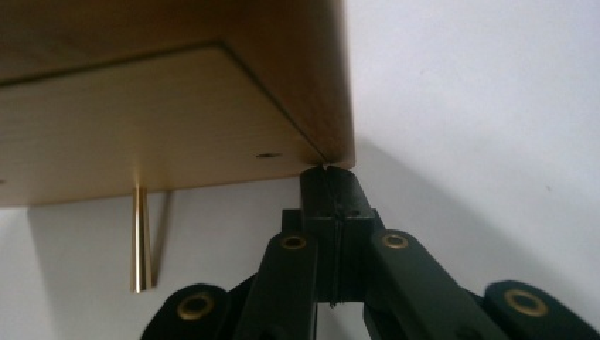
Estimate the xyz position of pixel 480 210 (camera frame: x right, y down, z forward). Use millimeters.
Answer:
(67, 15, 113)

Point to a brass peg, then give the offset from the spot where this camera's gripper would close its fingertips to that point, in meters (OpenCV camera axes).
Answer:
(143, 241), offset (-0.077, 0.025, 0.021)

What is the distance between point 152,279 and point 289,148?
0.091 m

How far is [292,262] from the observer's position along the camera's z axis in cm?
6.3

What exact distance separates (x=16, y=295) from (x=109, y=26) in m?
0.160

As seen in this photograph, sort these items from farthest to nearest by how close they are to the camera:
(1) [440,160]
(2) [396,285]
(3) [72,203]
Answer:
(3) [72,203]
(1) [440,160]
(2) [396,285]

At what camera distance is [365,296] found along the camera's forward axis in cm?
7.6

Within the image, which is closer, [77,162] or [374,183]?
[77,162]

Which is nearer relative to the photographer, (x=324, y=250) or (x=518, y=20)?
(x=324, y=250)

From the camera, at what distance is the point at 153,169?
3.52 inches

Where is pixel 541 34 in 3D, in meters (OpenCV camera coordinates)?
(0.117, -0.065, 0.147)

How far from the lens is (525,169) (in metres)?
0.117

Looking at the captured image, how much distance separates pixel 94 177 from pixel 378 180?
0.330 feet

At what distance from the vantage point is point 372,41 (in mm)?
168

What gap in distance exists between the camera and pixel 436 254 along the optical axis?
0.109 meters

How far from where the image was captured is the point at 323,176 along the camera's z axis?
0.095 m

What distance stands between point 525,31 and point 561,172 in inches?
3.11

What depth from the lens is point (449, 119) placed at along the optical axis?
0.135 metres
